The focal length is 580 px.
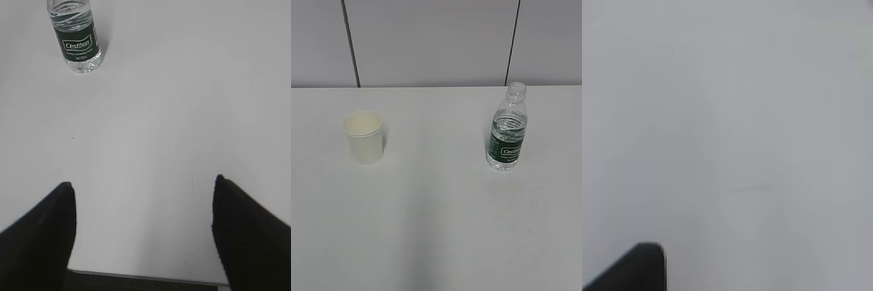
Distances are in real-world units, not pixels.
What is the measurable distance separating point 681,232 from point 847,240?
0.107 meters

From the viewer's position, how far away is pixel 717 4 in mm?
531

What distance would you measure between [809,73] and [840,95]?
3.5 centimetres

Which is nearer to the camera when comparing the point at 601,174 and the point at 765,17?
the point at 601,174

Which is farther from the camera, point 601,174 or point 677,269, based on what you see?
point 601,174

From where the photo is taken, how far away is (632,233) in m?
0.393

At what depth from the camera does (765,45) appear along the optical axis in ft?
1.618

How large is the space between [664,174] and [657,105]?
6.6cm

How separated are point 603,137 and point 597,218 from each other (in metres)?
0.068

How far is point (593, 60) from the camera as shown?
1.624ft

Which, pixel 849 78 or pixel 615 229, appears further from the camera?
pixel 849 78

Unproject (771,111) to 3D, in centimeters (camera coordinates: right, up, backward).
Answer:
(3.3, 2.6, -44.7)

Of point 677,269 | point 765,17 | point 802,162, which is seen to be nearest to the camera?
point 677,269

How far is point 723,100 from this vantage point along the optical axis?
1.501 feet

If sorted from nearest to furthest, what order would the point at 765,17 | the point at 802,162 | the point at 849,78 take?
1. the point at 802,162
2. the point at 849,78
3. the point at 765,17

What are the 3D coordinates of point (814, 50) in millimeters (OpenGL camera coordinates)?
(72, 80, -485)

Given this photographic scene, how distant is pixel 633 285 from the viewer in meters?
0.104

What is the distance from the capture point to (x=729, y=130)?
0.439m

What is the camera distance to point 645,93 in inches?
18.41

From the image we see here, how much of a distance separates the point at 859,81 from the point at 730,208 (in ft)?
0.496

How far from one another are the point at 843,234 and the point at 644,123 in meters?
0.170

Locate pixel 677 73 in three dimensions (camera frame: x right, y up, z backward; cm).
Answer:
(-3.9, 5.8, -48.0)

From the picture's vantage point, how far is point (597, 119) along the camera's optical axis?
45.5 centimetres
